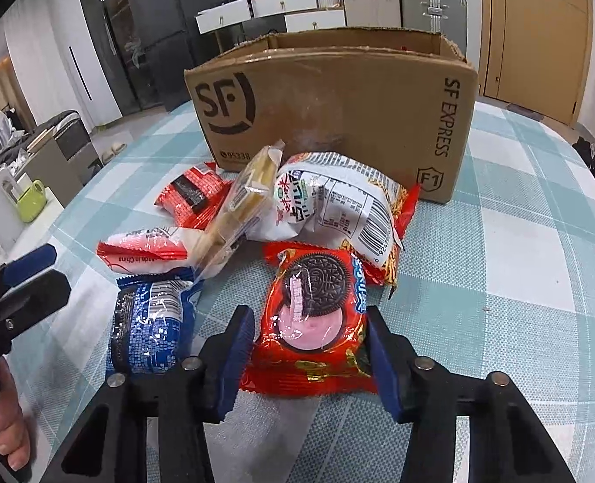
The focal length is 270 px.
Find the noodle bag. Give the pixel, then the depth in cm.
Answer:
[338,208], 14.1 cm

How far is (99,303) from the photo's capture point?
0.18 meters

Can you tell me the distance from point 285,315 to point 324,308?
17 millimetres

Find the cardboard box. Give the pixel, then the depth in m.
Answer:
(338, 108), 0.167 m

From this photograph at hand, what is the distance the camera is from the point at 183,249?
0.14m

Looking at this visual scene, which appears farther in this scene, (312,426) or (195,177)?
(195,177)

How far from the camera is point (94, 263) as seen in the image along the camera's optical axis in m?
0.22

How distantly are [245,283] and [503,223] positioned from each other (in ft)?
0.69

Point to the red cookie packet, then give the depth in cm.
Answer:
(314,315), 11.0 cm

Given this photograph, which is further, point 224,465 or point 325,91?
point 325,91

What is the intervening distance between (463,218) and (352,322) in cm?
14.5

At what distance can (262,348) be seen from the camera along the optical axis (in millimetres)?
107

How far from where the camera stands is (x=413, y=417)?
6.0 cm

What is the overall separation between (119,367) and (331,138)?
0.21 m

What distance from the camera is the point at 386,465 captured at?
92 millimetres

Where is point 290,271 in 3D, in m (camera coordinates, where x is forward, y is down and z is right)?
(0.125, 0.014, -0.003)

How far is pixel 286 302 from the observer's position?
0.382 feet

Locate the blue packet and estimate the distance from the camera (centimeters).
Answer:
(148, 329), 12.8 centimeters

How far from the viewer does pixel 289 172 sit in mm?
151

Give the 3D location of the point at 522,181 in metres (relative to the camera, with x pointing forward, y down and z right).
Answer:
(0.199, -0.065, 0.234)

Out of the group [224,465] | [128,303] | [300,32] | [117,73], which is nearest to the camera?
[224,465]
